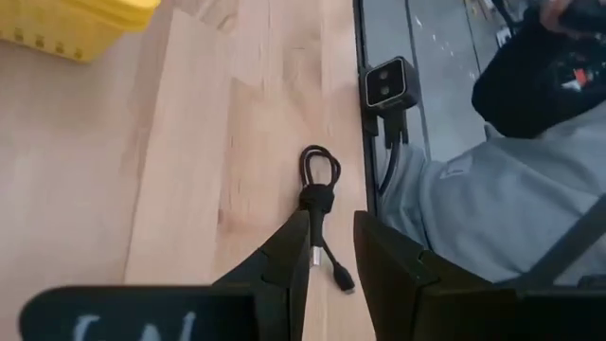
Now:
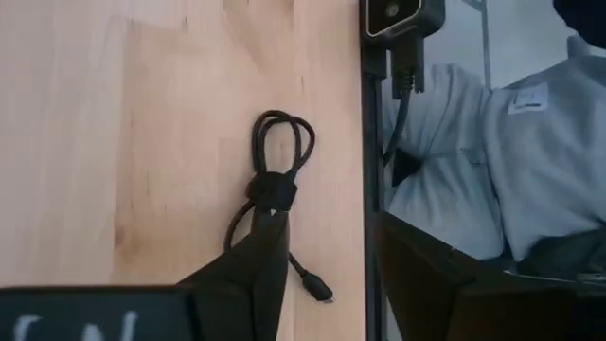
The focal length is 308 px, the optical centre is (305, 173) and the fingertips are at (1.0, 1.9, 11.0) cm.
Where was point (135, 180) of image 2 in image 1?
[232, 182]
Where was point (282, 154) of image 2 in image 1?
[318, 177]
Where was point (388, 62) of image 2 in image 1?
[380, 124]
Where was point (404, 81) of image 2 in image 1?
[394, 136]
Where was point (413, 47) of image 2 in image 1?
[400, 115]
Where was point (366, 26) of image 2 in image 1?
[366, 100]
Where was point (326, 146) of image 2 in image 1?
[344, 176]
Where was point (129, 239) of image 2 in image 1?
[226, 220]
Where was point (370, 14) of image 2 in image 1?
[369, 92]
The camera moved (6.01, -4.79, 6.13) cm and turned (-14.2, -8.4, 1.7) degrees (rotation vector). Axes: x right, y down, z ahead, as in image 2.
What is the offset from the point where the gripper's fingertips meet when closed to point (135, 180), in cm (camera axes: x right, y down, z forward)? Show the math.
Match in image 1: (232, 182)
Lens distortion: small
Without the rotation = (232, 182) rotated by (14.2, 8.4, -1.7) degrees = (277, 107)
Shift in x = 277 − 135 = 142 px
Pixels from centre = 277 − 305 = -28 px
Depth = (focal length × move right − pixels from centre × move ahead) / shift = (308 × 6.01 − (-28) × 6.13) / 142 = (1851.08 − (-171.64)) / 142 = 2022.72 / 142 = 14.2 cm
Right of the camera = (x − centre x) × depth / focal length = (135 − 305) × 14.2 / 308 = -7.8 cm
Down from the camera = (y − centre y) × depth / focal length = (180 − 173) × 14.2 / 308 = 0.3 cm
From the fingertips = (right, down, depth) − fingertips = (-7.8, 0.3, 14.2) − (1.0, 1.9, 11.0) = (-8.8, -1.6, 3.2) cm
Between the fingers? no
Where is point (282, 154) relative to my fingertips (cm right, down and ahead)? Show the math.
Match in image 1: (318, 177)
Lens distortion: small
Without the rotation = (318, 177) rotated by (14.2, 8.4, -1.7) degrees = (364, 97)
Shift in x = 364 − 282 = 82 px
Pixels from centre = 364 − 305 = 59 px
Depth = (focal length × move right − pixels from centre × move ahead) / shift = (308 × 6.01 − 59 × 6.13) / 82 = (1851.08 − 361.67) / 82 = 1489.41 / 82 = 18.2 cm
Right of the camera = (x − centre x) × depth / focal length = (282 − 305) × 18.2 / 308 = -1.4 cm
Down from the camera = (y − centre y) × depth / focal length = (154 − 173) × 18.2 / 308 = -1.1 cm
From the fingertips = (right, down, depth) − fingertips = (-1.4, -1.1, 18.2) − (1.0, 1.9, 11.0) = (-2.4, -3.0, 7.2) cm
Between the fingers? no
